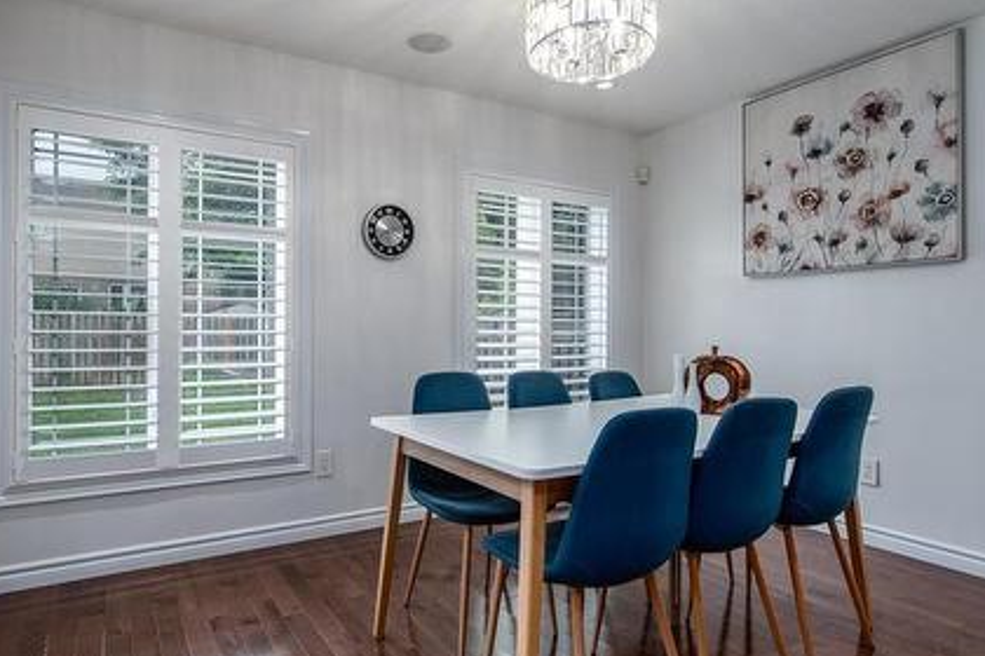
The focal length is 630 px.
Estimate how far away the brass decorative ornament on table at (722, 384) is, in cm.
275.2
